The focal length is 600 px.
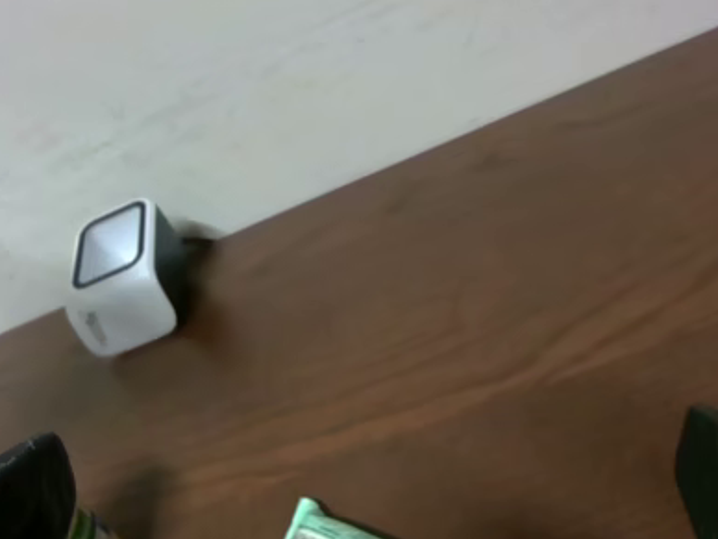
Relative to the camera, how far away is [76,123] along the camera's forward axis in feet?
1.861

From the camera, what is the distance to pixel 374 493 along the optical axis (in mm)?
300

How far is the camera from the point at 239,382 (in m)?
0.420

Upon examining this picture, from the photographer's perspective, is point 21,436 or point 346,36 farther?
point 346,36

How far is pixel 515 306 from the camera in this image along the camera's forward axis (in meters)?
0.364

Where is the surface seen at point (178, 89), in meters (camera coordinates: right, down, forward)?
(-0.168, -0.167, 0.554)

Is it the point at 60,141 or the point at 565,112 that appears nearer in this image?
the point at 565,112

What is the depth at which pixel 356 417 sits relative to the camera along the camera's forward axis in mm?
347

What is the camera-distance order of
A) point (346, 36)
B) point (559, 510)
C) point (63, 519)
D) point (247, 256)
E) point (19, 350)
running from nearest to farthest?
point (63, 519)
point (559, 510)
point (346, 36)
point (247, 256)
point (19, 350)

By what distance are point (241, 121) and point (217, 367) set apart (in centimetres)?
24.9

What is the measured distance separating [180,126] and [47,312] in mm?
283

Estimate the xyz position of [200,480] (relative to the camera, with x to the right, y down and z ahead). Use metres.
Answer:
(-0.094, 0.125, 0.359)

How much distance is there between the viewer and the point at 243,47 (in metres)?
0.536

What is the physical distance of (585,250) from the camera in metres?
0.375

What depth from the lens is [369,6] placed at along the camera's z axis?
52.2 cm

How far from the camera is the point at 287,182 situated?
609 mm

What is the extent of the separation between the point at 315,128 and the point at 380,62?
0.289 feet

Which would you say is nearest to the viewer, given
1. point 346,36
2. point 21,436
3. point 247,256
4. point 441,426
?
point 441,426

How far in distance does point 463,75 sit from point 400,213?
0.154 m

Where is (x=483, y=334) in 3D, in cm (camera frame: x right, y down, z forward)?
(7.4, 3.8, 35.7)

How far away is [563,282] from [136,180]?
0.433 metres

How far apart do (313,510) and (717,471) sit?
0.794 feet

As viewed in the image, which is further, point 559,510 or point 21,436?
point 21,436
